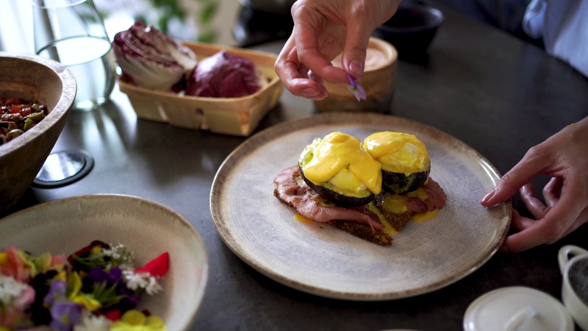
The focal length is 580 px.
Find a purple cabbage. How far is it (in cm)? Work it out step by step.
Location: (152, 58)
Endpoints: (113, 41), (190, 73)
Span in the image = √((190 − 113)² + (73 − 41)²) = 83 px
Real span ≈ 10.2 cm
Depth = focal length × real span / span in the image = 580 × 10.2 / 83 = 71.3 cm
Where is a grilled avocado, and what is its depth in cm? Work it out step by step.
Location: (340, 169)
Endpoints: (305, 148), (378, 192)
Span in the image = √((378 − 305)² + (192 − 148)²) = 85 px
Real span ≈ 8.2 cm
Depth = focal length × real span / span in the image = 580 × 8.2 / 85 = 56.0 cm
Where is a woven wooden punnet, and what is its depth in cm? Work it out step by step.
Location: (210, 107)
Endpoints: (133, 108), (280, 90)
Span in the image = √((280 − 133)² + (108 − 90)²) = 148 px
Real span ≈ 17.9 cm
Depth = focal length × real span / span in the image = 580 × 17.9 / 148 = 70.1 cm
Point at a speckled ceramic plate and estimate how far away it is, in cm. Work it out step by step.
Location: (342, 249)
Endpoints: (210, 205), (507, 228)
Span in the image = √((507 − 210)² + (228 − 205)²) = 298 px
Real span ≈ 28.6 cm
Depth = focal length × real span / span in the image = 580 × 28.6 / 298 = 55.7 cm
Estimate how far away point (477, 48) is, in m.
0.915
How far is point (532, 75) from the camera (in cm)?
83.0
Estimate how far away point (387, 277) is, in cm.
51.4
